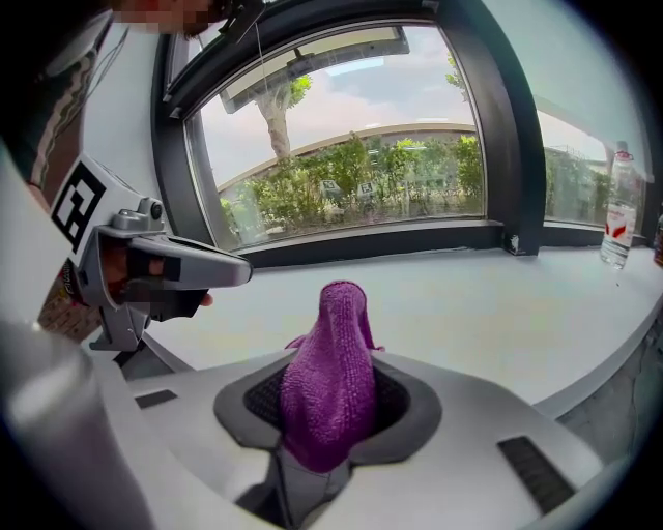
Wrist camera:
nearer of pixel (234, 313) and the cloth near (334, 372): the cloth near (334, 372)
distance from camera to pixel (468, 296): 6.3 inches
spatial distance pixel (347, 241) to the cloth near (334, 372): 10.8 inches
pixel (347, 241) vs pixel (317, 395) closest: pixel (317, 395)
pixel (419, 202) depth estimate: 12.8 inches
